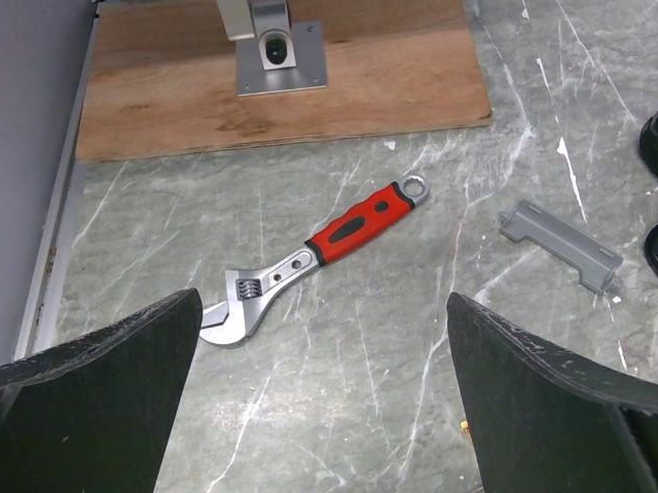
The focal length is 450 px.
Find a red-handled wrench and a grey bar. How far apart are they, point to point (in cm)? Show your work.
Red-handled wrench: at (230, 318), depth ≈ 38.8 cm
Grey bar: at (531, 223), depth ≈ 41.9 cm
Offset in the image plane ≈ 28.9 cm
Depth offset = 41.9 - 38.8 = 3.1 cm
Distance = √(offset in the image plane² + depth offset²) = √(28.9² + 3.1²) = 29.1 cm
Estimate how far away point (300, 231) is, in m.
0.432
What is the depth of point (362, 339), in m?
0.390
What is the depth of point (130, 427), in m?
0.100
